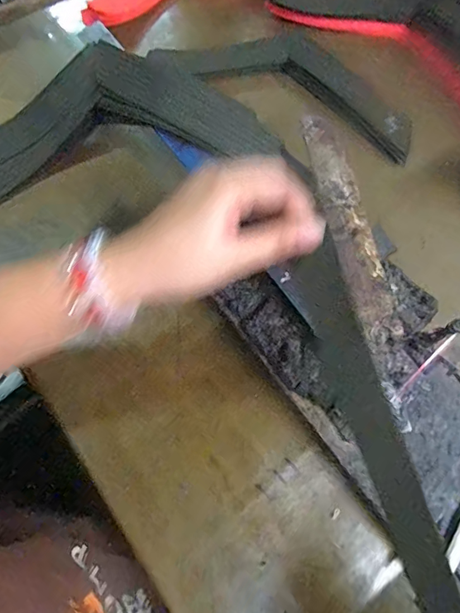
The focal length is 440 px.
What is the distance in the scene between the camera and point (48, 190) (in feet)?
1.431

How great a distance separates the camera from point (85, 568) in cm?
29.3

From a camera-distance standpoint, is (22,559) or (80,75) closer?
(22,559)

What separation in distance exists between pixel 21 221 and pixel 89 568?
1.033ft

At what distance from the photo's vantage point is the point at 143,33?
0.484 metres

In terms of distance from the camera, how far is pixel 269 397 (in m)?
0.392

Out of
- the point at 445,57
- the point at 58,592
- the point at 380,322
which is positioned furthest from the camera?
the point at 445,57

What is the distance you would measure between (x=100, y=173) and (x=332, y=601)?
0.431 m

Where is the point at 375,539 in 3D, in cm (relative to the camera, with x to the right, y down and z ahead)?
(11.5, 18.5, 36.7)

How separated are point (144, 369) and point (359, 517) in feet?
0.702

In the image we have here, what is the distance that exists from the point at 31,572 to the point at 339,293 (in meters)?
0.271

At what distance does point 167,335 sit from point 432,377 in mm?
230

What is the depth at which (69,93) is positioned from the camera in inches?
15.68

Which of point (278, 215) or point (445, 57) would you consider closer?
point (278, 215)

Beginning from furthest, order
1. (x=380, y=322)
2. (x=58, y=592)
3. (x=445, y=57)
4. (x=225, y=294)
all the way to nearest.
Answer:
(x=445, y=57), (x=225, y=294), (x=380, y=322), (x=58, y=592)

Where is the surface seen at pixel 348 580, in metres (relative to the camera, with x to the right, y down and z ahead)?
(0.092, 0.212, 0.359)

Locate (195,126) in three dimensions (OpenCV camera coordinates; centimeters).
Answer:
(-3.6, -19.1, 45.5)

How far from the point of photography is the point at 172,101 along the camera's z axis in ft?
1.427

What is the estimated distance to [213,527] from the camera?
0.360 metres

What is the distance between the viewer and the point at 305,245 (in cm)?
26.3

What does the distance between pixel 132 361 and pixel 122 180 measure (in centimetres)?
19.6

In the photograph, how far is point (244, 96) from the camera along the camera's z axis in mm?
478

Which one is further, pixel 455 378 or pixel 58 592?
pixel 455 378
